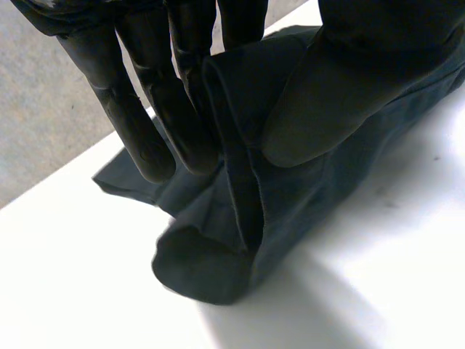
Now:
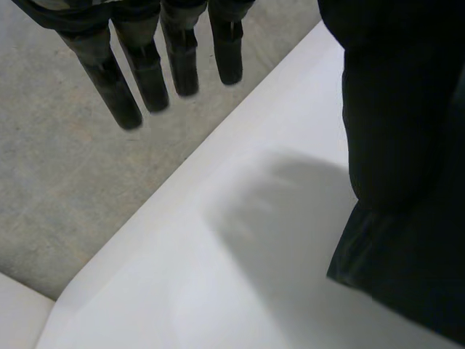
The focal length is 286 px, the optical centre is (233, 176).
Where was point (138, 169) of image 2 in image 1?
[56, 145]
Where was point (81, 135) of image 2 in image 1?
[14, 115]
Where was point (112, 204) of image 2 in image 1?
[31, 167]
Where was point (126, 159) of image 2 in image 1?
[47, 137]
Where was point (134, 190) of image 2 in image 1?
[50, 159]
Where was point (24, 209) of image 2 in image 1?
out of view
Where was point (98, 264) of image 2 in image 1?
[14, 208]
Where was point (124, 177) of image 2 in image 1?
[44, 150]
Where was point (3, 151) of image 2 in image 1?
out of view
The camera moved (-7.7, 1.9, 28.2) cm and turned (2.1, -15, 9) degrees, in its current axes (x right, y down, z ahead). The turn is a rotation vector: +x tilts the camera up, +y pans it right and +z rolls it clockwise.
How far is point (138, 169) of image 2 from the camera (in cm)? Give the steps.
In image 1: (56, 145)
Lens distortion: small
Corrected for the turn = (56, 145) rotated by (-2.1, 15, -9) degrees = (145, 178)
Parallax in y = 178 - 169 = 9 px, too small to triangulate
Depth ≈ 49.2 cm
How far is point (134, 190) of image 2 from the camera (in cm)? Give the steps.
In image 1: (50, 159)
Lens distortion: small
Corrected for the turn = (50, 159) rotated by (-2.1, 15, -9) degrees = (142, 191)
Parallax in x = 142 - 134 = 8 px, too small to triangulate
Depth ≈ 49.7 cm
